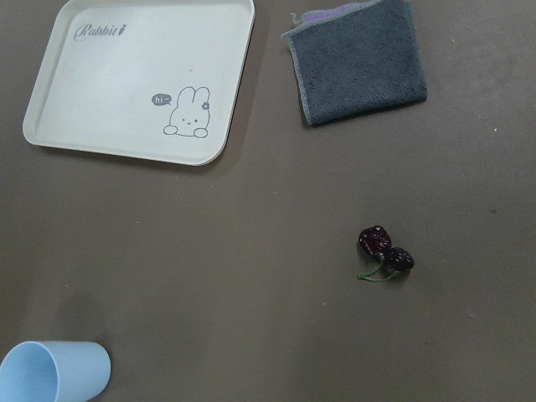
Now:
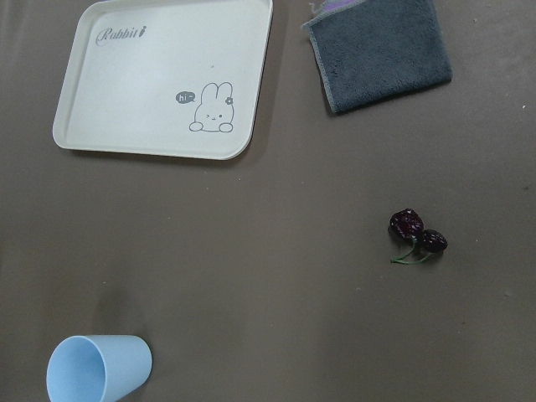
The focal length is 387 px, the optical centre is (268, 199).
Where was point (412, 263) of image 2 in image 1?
[378, 280]
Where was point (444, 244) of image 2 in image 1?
[410, 263]
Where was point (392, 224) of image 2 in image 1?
[360, 240]
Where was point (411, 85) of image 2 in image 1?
[387, 101]
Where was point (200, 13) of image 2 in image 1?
[182, 15]
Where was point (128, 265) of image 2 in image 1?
[92, 268]
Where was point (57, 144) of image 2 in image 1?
[27, 140]
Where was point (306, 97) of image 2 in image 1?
[282, 107]
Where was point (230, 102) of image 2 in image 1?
[207, 107]
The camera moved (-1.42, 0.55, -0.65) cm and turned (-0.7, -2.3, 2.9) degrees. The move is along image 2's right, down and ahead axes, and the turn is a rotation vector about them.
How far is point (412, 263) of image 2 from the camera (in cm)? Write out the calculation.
Match in image 1: (378, 280)
Lens distortion: small
Corrected for the turn = (378, 280) rotated by (0.7, 2.3, -2.9) degrees = (399, 270)
Disparity in x = 399 - 412 = -13 px
Pixels from centre = 399 - 268 = 131 px
Depth = (focal length * move right - pixels from centre * move ahead) / disparity = (387 * (-1.42) - 131 * (-0.65)) / (-13) = (-549.54 - (-85.15)) / (-13) = -464.39 / (-13) = 35.7 cm
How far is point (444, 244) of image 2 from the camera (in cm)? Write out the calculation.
Match in image 1: (410, 263)
Lens distortion: small
Corrected for the turn = (410, 263) rotated by (0.7, 2.3, -2.9) degrees = (431, 251)
Disparity in x = 431 - 444 = -13 px
Pixels from centre = 431 - 268 = 163 px
Depth = (focal length * move right - pixels from centre * move ahead) / disparity = (387 * (-1.42) - 163 * (-0.65)) / (-13) = (-549.54 - (-105.95)) / (-13) = -443.59 / (-13) = 34.1 cm
